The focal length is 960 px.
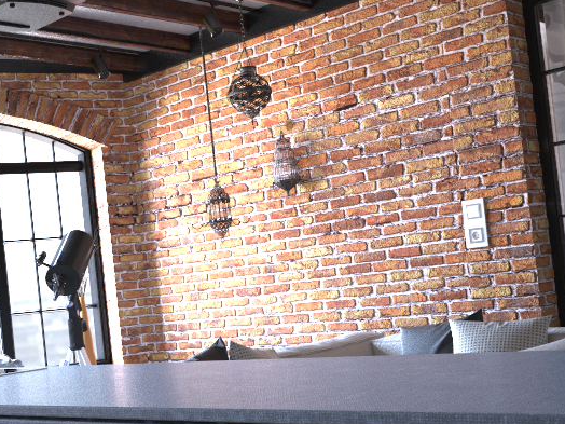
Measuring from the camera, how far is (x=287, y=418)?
114 cm

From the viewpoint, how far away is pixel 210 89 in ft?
21.2

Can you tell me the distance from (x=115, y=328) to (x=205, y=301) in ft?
2.53

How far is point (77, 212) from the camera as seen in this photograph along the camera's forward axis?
144 feet

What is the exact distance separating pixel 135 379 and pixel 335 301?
4100mm

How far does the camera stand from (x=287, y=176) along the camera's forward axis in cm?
588

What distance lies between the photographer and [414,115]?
547cm

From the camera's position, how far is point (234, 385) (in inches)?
58.2

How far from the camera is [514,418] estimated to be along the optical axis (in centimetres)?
96

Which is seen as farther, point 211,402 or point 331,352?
point 331,352

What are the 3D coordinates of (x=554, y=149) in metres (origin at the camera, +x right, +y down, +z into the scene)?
(1.40, -0.32, 5.18)

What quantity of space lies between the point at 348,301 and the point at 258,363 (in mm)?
3914

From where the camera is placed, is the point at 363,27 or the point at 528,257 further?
the point at 363,27

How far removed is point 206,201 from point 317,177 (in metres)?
0.72

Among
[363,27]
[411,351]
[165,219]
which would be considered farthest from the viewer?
[165,219]

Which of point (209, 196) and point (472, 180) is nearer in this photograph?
point (472, 180)

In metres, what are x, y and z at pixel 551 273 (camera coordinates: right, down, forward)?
(1.39, 0.32, 5.14)

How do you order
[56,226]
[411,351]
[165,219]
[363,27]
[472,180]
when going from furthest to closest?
1. [56,226]
2. [165,219]
3. [363,27]
4. [472,180]
5. [411,351]

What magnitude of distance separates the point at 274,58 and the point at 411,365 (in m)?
4.72

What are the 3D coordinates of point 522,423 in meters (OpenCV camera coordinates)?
(0.23, 0.21, 0.95)

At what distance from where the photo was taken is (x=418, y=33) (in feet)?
17.9

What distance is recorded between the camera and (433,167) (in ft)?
17.7

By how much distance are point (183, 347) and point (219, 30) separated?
2.22 m
